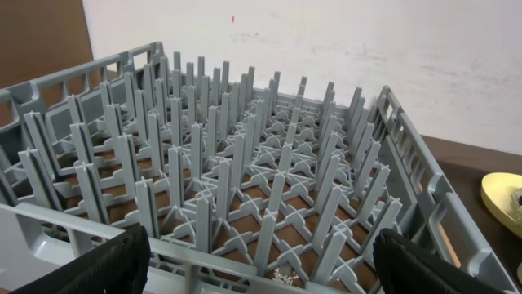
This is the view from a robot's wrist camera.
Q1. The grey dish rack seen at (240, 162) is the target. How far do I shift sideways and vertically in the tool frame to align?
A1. left by 28mm, down by 87mm

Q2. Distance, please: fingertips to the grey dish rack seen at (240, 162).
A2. 230mm

